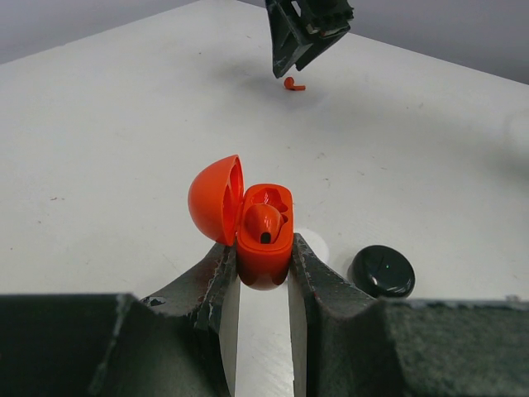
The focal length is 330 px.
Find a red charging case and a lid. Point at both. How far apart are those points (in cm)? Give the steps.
Red charging case: pixel (264, 258), depth ≈ 11.0 cm
Lid: pixel (215, 198), depth ≈ 11.0 cm
Gap across the image ≈ 2.6 cm
Depth gap = 11.0 − 11.0 = 0.0 cm
Total distance = √(gap across the image² + depth gap²) = √(2.6² + 0.0²) = 2.6 cm
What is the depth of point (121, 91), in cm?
43.5
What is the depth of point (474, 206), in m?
0.334
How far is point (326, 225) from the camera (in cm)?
30.1
